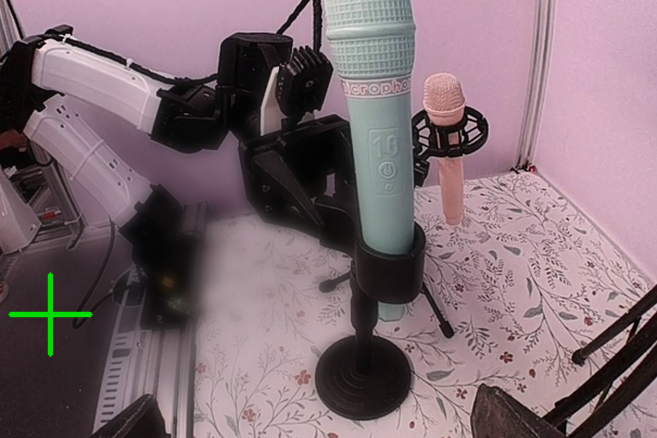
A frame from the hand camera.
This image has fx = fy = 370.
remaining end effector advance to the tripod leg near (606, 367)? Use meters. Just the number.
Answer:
0.053
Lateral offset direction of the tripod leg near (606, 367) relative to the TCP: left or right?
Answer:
right
